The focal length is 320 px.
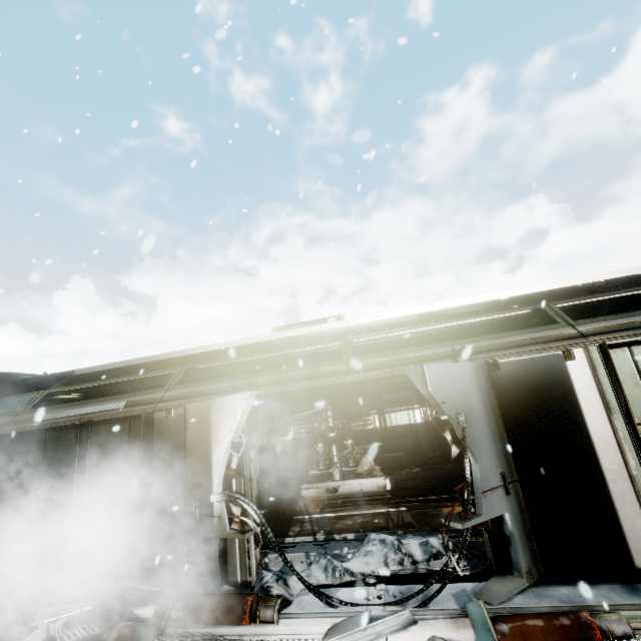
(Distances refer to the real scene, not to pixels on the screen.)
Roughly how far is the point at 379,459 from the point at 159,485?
29.0 feet

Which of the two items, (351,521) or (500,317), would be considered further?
(351,521)

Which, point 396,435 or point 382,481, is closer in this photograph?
point 382,481

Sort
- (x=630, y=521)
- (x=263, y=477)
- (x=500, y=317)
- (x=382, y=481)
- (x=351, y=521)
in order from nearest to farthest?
1. (x=630, y=521)
2. (x=500, y=317)
3. (x=351, y=521)
4. (x=382, y=481)
5. (x=263, y=477)

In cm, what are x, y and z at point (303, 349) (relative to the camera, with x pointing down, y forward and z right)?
(61, 686, -35)

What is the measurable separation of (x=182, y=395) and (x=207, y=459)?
65.6 inches

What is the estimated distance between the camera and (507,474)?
4176 millimetres

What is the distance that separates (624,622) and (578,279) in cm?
664

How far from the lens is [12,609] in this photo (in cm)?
496

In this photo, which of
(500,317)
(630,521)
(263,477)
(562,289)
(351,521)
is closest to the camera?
(630,521)

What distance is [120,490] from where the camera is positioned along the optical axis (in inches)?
209

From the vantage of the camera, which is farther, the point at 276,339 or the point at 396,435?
the point at 396,435

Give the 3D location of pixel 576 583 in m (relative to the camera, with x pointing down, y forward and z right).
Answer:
(3.08, 3.75, 2.99)

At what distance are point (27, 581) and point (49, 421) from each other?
2.61 m

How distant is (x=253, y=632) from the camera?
380cm

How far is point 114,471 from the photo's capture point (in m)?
5.42

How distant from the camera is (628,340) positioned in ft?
14.1

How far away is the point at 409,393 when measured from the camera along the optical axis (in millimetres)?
12656

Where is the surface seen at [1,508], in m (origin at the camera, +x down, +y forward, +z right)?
(3.34, 5.71, -5.68)

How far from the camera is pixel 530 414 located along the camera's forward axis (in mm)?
4473

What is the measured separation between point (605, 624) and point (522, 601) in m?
0.72

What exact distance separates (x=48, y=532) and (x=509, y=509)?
719 centimetres

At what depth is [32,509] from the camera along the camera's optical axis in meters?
5.57
